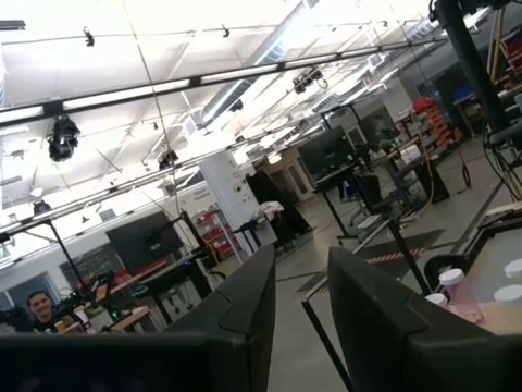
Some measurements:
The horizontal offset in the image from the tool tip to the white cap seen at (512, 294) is 0.232 m to the right.
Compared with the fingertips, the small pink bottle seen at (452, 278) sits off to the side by 0.196 m to the right.
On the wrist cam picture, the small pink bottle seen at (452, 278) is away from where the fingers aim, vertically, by 0.164 m down.
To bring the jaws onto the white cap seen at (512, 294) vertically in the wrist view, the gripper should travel 0.154 m down.
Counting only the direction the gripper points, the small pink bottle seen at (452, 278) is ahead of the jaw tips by 0.246 m.
